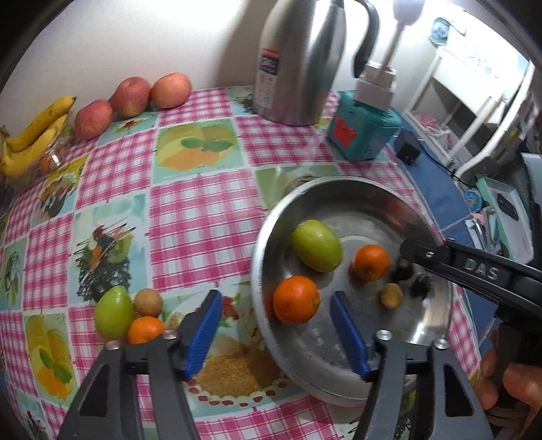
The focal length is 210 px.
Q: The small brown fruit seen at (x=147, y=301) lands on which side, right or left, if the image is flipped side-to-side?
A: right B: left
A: A
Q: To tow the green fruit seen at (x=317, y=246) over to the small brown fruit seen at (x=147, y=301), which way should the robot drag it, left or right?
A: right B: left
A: B
